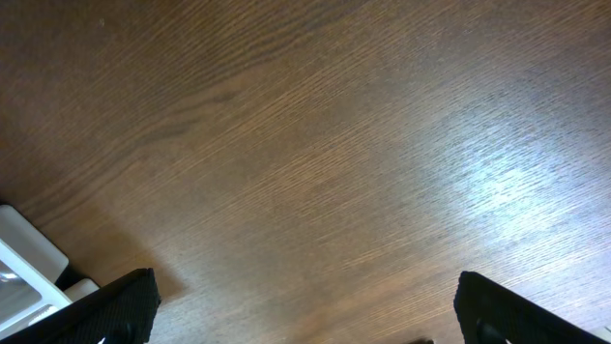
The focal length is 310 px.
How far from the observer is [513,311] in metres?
0.070

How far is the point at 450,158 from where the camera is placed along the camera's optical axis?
251 mm

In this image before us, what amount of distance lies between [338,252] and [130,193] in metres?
0.201

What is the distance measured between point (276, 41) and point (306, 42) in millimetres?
22

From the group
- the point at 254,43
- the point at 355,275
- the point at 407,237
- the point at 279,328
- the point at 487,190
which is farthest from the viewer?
the point at 279,328

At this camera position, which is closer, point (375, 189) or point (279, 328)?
point (375, 189)

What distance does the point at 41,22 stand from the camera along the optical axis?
0.230 m

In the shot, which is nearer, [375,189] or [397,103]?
[397,103]

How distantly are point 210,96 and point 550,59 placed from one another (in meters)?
0.247

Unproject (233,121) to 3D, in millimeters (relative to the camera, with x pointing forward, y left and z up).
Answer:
(251, 58, 41)

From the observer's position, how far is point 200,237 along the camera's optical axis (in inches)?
11.80

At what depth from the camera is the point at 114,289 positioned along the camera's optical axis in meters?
0.076

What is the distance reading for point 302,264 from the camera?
0.304 meters

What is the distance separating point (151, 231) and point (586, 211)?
1.270ft

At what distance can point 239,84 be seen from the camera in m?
0.239

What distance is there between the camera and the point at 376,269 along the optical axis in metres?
0.301

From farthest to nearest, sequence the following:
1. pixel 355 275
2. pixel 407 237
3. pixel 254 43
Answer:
1. pixel 355 275
2. pixel 407 237
3. pixel 254 43

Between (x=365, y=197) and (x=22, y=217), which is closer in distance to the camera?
(x=365, y=197)

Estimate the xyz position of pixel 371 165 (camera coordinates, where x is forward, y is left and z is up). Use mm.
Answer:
(258, -54, 5)

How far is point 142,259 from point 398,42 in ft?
1.012

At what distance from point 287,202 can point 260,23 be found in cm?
14.5

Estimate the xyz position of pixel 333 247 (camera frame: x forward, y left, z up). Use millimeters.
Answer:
(294, -26, -71)

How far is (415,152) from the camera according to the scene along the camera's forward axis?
0.251 metres
